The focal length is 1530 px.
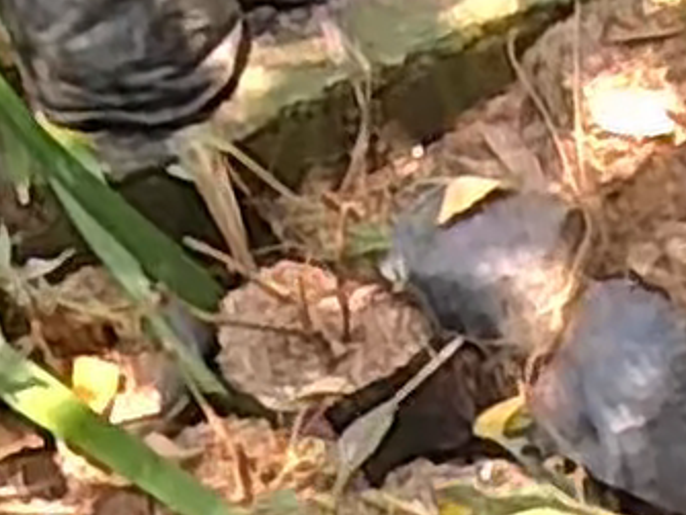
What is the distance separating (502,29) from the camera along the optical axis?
3.001 ft

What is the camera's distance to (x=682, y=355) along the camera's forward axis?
30.71 inches

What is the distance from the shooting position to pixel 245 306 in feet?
2.728

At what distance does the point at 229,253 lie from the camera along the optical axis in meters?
0.869

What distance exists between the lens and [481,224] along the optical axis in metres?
0.822

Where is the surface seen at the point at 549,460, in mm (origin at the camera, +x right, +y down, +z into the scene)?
(109, 107, 804)

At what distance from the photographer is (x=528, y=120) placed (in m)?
0.932

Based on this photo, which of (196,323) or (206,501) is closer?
(206,501)

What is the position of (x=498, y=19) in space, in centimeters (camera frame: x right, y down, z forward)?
(9.4, -14.4, 91.4)

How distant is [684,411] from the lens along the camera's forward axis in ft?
2.565

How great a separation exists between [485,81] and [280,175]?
0.138m

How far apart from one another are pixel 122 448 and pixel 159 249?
0.129 m

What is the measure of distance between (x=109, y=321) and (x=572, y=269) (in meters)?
0.252

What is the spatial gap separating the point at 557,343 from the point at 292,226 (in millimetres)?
165

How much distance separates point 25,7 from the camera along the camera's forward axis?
81.1cm

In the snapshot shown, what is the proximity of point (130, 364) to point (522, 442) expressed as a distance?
21.8 cm

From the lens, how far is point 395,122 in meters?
0.923

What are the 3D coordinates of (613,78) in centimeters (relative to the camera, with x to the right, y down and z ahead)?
(16.3, -10.8, 91.5)

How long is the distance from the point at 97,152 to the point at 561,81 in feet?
0.933
